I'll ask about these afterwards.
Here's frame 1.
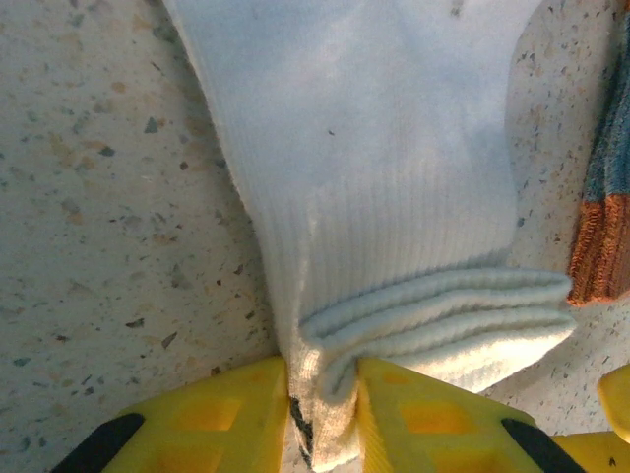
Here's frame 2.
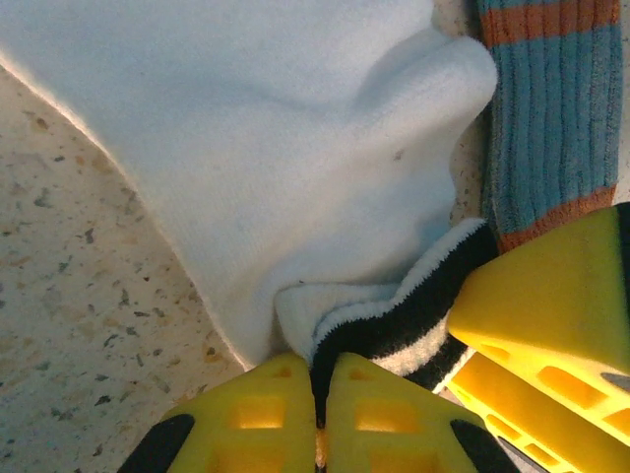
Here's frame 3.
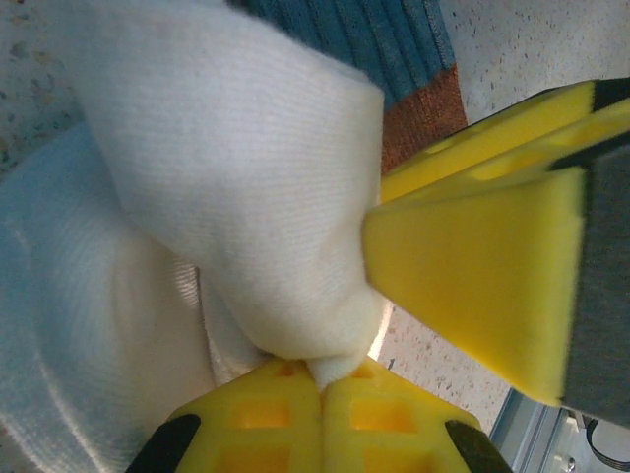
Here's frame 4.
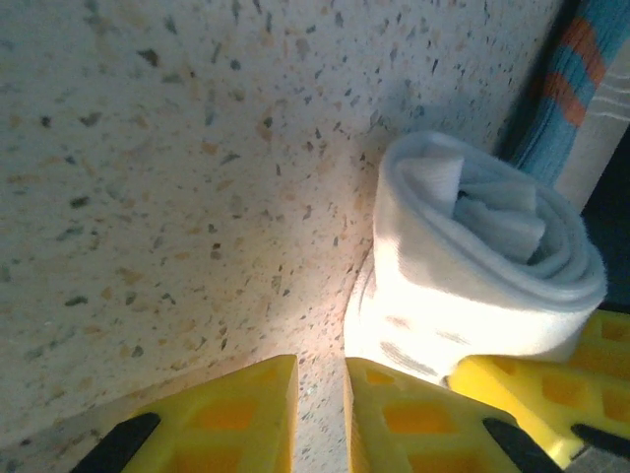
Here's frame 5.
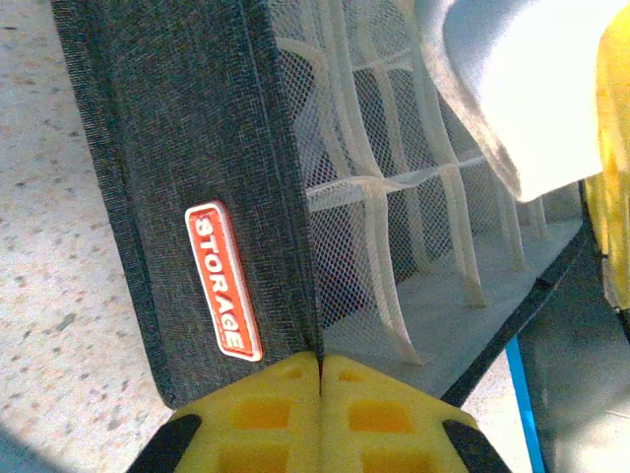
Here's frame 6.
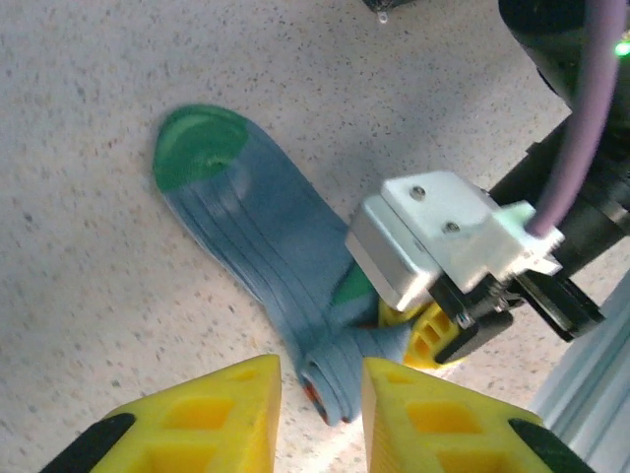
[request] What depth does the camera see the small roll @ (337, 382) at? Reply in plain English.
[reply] It's roughly 0.217 metres from the lens.
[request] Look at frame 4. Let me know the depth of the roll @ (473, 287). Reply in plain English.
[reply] Roughly 0.088 metres.
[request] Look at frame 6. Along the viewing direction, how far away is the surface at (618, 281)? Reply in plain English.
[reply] It's about 0.338 metres away.
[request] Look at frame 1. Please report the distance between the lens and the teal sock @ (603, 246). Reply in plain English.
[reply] Roughly 0.135 metres.
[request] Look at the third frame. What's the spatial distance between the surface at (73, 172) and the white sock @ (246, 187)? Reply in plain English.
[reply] It's about 0.036 metres.
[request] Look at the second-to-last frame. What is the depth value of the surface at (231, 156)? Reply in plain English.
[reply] Close to 0.099 metres.
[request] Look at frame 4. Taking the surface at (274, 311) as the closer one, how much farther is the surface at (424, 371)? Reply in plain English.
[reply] by 0.026 metres
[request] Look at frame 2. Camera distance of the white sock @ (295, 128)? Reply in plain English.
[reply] Close to 0.089 metres.
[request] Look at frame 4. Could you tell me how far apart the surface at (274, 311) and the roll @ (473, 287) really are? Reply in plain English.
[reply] Approximately 0.048 metres.
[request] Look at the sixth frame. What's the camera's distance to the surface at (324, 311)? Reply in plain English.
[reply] That's 0.241 metres.
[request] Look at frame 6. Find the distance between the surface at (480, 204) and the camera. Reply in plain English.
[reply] Depth: 0.152 metres.
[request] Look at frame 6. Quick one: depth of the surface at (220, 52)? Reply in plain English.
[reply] Approximately 0.274 metres.
